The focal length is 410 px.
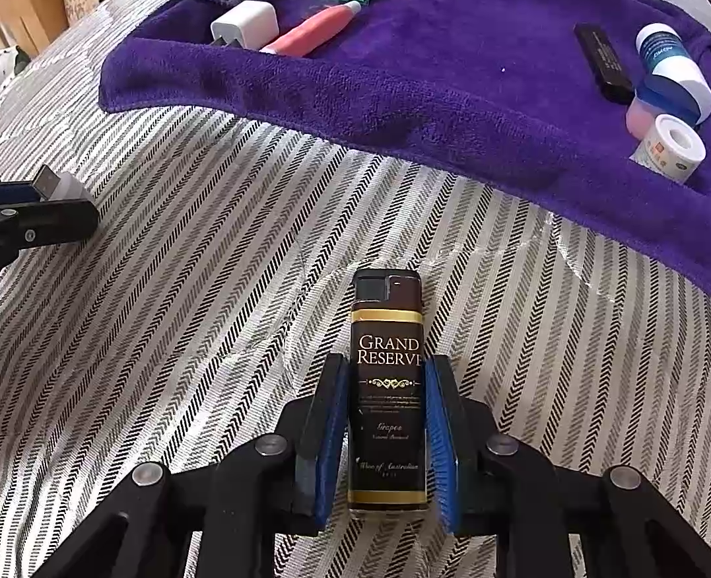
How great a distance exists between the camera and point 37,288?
0.150 metres

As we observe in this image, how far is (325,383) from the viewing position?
4.18 inches

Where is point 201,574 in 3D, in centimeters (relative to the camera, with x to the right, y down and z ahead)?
(-2.5, 4.4, 4.8)

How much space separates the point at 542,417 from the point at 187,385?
0.119 m

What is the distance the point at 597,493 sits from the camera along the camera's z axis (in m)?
0.064

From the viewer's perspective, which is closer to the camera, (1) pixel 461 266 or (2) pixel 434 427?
(2) pixel 434 427

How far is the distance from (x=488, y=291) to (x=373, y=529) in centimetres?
8.9

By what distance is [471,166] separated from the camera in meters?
0.146

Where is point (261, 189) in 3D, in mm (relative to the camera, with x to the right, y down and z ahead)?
(-40, -41, 163)

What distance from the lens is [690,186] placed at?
149mm

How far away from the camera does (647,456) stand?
106mm

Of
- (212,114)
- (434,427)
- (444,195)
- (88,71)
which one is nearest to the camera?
(434,427)

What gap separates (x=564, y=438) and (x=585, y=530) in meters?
0.056

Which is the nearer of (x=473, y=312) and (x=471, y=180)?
(x=473, y=312)

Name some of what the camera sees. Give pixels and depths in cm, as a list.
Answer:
- striped bedspread [179,278]: 14.8 cm

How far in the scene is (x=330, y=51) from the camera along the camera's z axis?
0.651 ft

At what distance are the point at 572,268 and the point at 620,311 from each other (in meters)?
0.026

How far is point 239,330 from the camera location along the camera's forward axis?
0.138 metres
